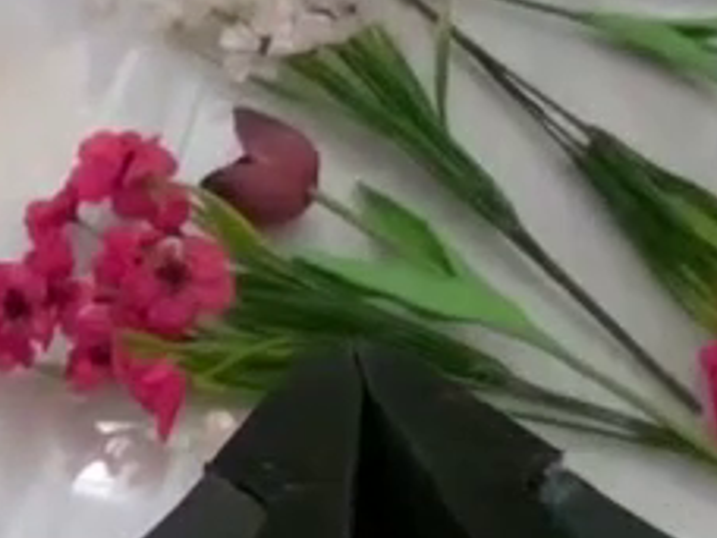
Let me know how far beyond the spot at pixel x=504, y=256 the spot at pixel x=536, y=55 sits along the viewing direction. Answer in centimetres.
12.7 cm

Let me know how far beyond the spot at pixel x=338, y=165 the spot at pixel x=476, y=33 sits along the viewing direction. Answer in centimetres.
11.1 cm

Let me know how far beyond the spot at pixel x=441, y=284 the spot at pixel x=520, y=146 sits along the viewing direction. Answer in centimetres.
11.3 cm

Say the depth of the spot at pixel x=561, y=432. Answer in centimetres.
40.0 cm

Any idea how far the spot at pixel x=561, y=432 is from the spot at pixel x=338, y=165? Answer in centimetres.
16.4 cm

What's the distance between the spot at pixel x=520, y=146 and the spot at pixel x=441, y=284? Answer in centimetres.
14.1 cm

